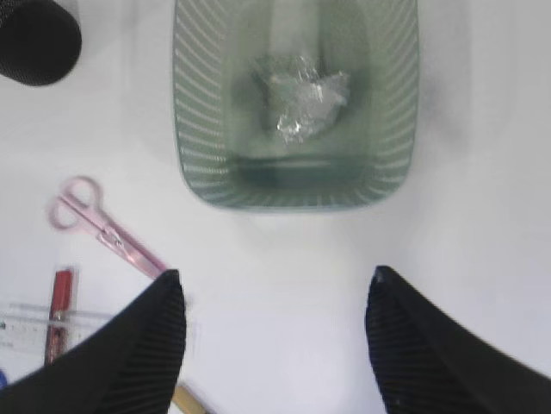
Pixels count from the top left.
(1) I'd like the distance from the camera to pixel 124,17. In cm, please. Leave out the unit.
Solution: 38.1
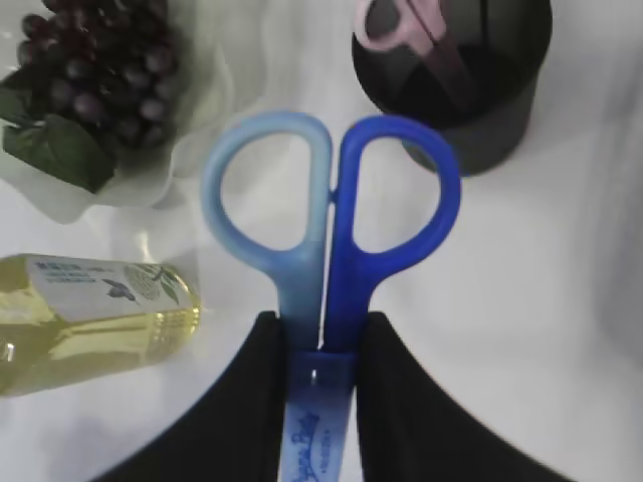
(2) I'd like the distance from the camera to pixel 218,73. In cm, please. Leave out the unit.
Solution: 33.6
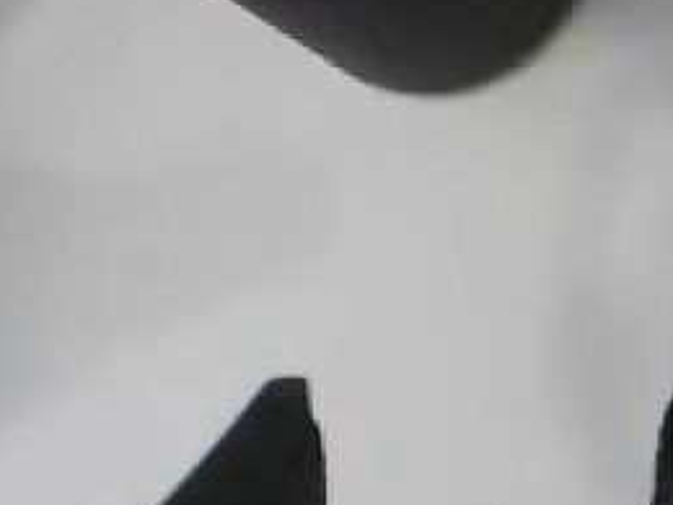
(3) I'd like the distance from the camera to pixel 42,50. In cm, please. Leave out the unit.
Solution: 36.0
